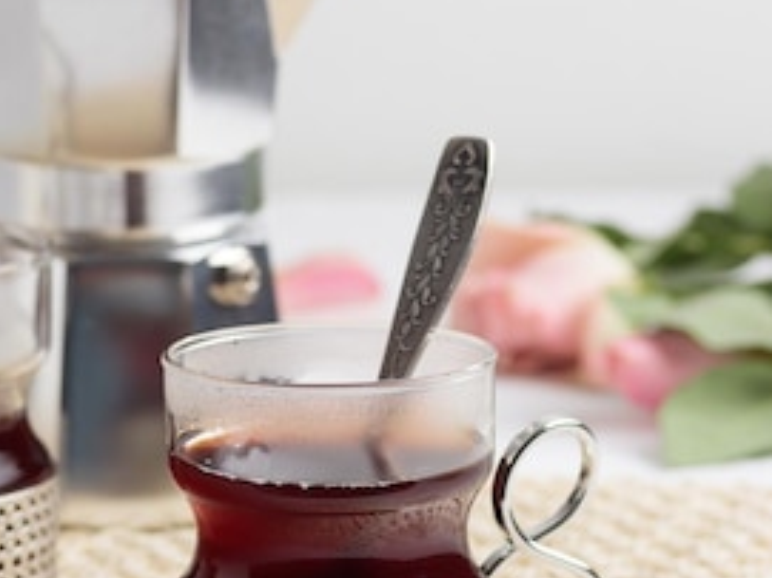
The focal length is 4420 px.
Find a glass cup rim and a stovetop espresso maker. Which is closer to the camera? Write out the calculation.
Glass cup rim: pixel (326, 382), depth ≈ 97.8 cm
Stovetop espresso maker: pixel (92, 81), depth ≈ 119.6 cm
Depths: 97.8 < 119.6
Answer: glass cup rim
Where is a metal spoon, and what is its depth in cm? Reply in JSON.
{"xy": [440, 249], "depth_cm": 99.0}
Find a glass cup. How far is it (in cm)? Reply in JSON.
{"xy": [346, 559], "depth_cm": 94.5}
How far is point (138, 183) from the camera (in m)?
1.20
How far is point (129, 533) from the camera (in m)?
1.17
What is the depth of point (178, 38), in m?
1.19
